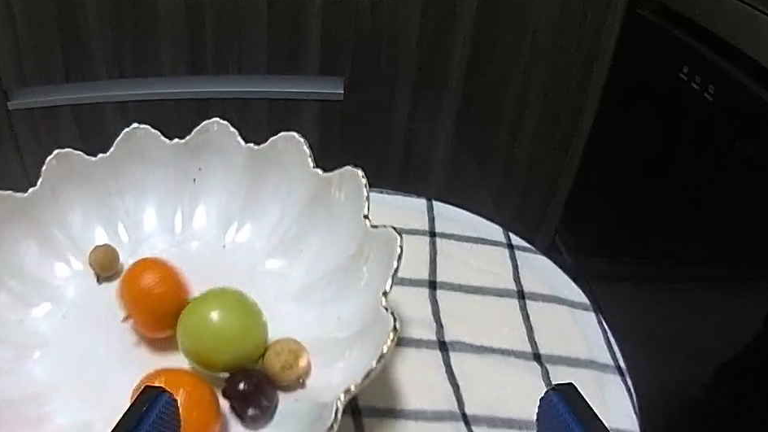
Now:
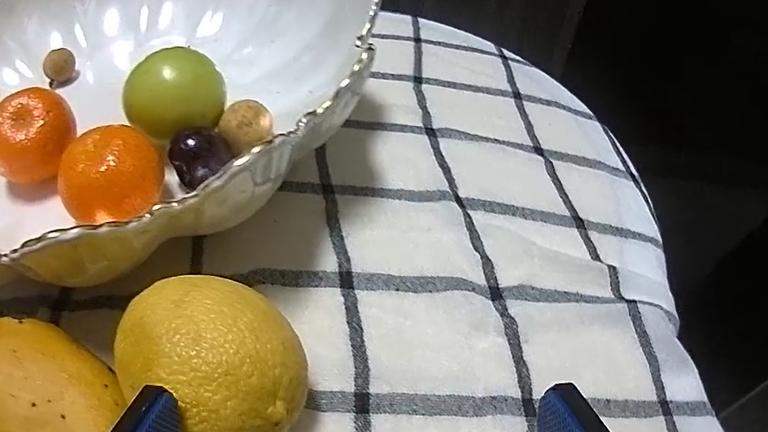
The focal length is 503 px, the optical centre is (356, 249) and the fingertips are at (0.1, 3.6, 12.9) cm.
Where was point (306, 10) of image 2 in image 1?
[332, 232]
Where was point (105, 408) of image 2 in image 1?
out of view
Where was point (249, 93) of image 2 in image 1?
[287, 327]
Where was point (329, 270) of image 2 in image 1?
out of view
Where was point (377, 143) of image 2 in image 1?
[397, 361]
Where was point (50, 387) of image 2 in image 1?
out of view
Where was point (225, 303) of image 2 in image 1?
out of view
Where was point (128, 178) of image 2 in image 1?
[195, 425]
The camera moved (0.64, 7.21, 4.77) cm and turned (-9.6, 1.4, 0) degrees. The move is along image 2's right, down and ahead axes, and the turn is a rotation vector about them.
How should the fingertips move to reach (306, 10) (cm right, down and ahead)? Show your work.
Match in image 1: (332, 232)
Lens distortion: too large to triangulate
Depth ≈ 25.9 cm
Right of the camera ≈ -2.8 cm
Down from the camera ≈ -13.4 cm
From the fingertips = (right, down, depth) − fingertips = (-2.8, -13.4, 25.9) − (0.1, 3.6, 12.9) = (-2.9, -17.0, 13.0) cm
Is that point where the fingertips would close? no
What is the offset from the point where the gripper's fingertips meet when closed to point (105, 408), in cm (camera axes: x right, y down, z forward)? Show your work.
Match in image 1: out of view, so can't triangulate
Depth ≈ 13.1 cm
Right of the camera ≈ -7.5 cm
Down from the camera ≈ 4.8 cm
From the fingertips = (right, down, depth) − fingertips = (-7.5, 4.8, 13.1) − (0.1, 3.6, 12.9) = (-7.6, 1.2, 0.2) cm
Is that point where the fingertips would close? no
